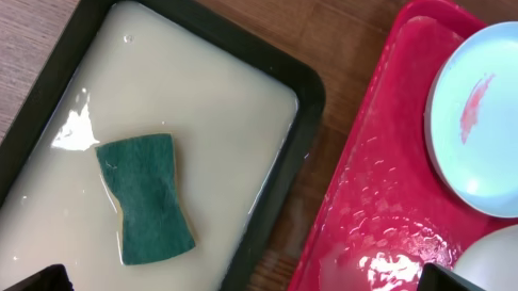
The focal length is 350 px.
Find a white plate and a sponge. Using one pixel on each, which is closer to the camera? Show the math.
White plate: at (506, 101), depth ≈ 35.3 cm
Sponge: at (136, 158), depth ≈ 24.8 cm
Comparison: 24.8 < 35.3
Closer to the camera: sponge
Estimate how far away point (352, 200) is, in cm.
31.0
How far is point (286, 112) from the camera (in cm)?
29.7
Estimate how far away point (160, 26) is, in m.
0.28
